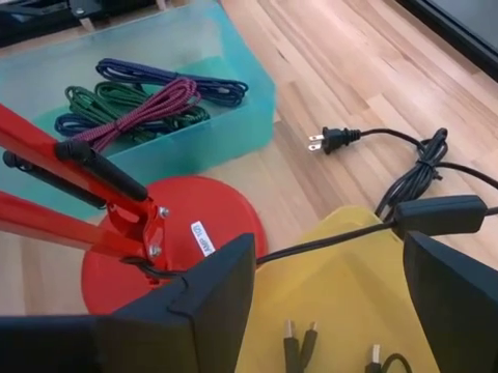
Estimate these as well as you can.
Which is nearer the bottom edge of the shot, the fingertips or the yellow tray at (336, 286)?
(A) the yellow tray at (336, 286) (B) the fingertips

A

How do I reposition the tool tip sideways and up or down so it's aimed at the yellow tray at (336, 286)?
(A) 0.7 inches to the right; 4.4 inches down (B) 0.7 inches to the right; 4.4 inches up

A

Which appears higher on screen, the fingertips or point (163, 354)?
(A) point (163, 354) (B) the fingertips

B

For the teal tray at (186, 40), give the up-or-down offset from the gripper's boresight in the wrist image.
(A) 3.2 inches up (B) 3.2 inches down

A

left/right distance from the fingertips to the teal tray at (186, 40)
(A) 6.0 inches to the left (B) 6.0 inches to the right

A

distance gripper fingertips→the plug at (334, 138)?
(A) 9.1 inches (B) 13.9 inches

A

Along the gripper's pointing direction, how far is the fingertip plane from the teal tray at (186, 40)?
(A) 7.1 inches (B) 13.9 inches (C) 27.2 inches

B

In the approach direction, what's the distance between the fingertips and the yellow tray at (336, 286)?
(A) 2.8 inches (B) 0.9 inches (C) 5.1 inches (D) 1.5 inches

C

